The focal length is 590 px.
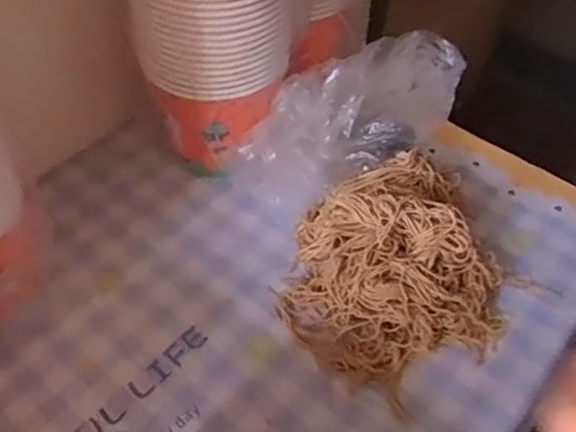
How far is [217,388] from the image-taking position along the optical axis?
55.4 cm

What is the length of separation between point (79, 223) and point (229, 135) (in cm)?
19.7

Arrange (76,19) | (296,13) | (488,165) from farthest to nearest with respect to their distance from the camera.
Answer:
1. (488,165)
2. (76,19)
3. (296,13)

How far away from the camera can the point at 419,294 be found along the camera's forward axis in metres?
0.581

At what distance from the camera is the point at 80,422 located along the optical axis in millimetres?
526

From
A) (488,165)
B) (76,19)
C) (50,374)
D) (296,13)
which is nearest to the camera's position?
(50,374)

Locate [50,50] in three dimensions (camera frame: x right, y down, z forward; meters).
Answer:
(-0.285, -0.198, 0.707)

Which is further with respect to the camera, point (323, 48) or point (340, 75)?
point (323, 48)

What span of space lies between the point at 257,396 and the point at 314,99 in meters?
0.330

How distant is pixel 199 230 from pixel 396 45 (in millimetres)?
327

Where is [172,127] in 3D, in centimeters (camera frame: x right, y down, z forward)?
(-13.4, -10.2, 68.3)

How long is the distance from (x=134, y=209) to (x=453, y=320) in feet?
1.228

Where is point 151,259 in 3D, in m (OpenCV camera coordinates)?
(-0.148, 0.047, 0.639)

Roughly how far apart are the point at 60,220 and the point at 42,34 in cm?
22.2

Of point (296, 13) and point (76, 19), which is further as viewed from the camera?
point (76, 19)

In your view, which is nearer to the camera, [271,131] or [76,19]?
[271,131]

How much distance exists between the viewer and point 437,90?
2.546 ft

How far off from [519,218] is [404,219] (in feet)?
0.703

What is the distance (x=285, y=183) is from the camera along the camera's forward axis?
25.38 inches

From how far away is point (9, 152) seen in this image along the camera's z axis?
494 mm

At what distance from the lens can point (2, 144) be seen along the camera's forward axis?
18.89 inches

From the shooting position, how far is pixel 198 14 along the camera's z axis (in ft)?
1.809

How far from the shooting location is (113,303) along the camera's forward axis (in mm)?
606
